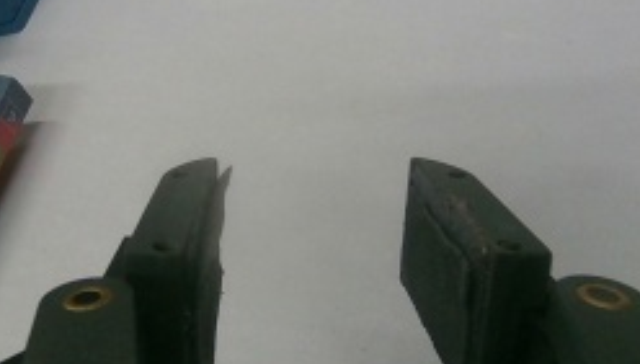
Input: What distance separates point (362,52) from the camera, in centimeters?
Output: Around 20.3 cm.
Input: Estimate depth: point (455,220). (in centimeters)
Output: The camera is 8.4 cm from point (455,220).
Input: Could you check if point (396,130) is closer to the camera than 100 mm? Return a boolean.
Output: false
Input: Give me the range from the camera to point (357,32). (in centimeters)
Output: Depth: 20.9 cm.
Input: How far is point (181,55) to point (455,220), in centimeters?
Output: Roughly 17.8 cm in a straight line.
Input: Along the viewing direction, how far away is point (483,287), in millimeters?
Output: 75 mm, roughly.
